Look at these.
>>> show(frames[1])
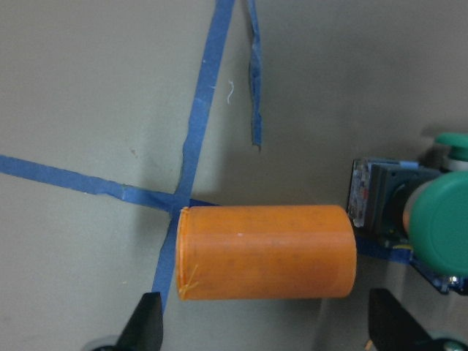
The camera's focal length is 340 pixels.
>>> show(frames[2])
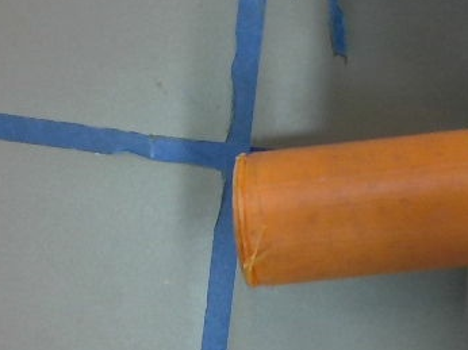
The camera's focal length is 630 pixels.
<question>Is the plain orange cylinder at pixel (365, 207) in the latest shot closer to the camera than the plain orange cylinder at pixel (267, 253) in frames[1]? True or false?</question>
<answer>False.</answer>
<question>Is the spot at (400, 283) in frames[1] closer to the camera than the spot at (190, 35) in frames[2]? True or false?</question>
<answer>True.</answer>
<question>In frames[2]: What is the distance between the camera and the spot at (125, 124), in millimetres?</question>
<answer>241 millimetres.</answer>
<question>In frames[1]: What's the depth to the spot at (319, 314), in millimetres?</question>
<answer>201 millimetres.</answer>
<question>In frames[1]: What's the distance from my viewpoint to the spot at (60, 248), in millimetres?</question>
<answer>192 millimetres.</answer>
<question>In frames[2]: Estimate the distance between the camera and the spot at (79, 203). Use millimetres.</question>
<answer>248 millimetres.</answer>
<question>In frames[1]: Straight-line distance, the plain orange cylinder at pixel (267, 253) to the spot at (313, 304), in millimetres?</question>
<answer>72 millimetres.</answer>
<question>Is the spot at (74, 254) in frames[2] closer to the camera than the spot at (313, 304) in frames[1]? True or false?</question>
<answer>False.</answer>
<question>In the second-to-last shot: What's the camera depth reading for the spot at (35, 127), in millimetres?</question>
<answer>182 millimetres.</answer>
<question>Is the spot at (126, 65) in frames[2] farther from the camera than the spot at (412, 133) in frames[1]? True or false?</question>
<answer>True.</answer>
